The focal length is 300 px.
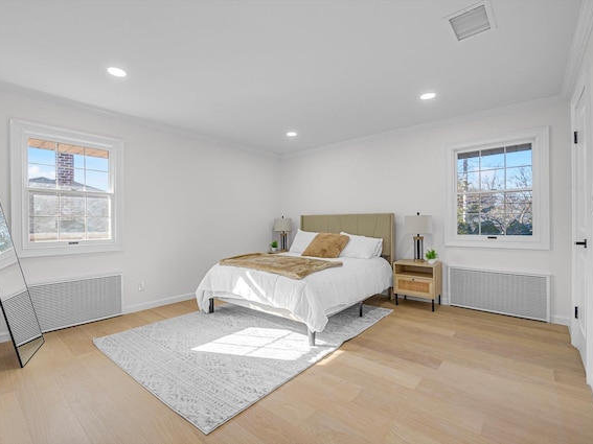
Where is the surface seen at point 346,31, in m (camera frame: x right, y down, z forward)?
(0.37, -1.42, 2.28)

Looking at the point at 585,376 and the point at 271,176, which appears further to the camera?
the point at 271,176

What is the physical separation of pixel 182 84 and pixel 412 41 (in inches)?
85.2

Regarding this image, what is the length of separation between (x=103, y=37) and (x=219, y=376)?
2758 millimetres

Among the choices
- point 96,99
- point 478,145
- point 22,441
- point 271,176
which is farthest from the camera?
point 271,176

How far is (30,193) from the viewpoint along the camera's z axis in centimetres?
319

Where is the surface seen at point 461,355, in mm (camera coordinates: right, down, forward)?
(1466, 1194, 2781)

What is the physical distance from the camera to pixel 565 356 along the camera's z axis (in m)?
2.76

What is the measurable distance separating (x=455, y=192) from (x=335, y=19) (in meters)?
3.13

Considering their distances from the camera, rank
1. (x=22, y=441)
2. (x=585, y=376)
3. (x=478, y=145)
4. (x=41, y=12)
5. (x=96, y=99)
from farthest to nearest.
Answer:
(x=478, y=145), (x=96, y=99), (x=585, y=376), (x=41, y=12), (x=22, y=441)

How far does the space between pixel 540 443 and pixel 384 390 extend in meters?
0.85

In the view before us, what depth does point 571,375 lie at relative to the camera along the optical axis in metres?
2.43

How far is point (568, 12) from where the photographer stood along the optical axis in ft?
7.03

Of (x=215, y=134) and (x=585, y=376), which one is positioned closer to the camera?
(x=585, y=376)

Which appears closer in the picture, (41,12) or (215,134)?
(41,12)

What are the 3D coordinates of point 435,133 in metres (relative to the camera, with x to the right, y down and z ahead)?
(1.99, -1.28, 4.48)

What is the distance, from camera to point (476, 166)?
169 inches

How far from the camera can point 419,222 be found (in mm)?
4282

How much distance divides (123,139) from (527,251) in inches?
208

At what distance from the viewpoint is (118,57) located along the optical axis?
2.52 metres

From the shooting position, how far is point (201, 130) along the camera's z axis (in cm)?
454

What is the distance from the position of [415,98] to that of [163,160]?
11.2 ft

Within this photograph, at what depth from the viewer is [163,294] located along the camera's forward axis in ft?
14.1
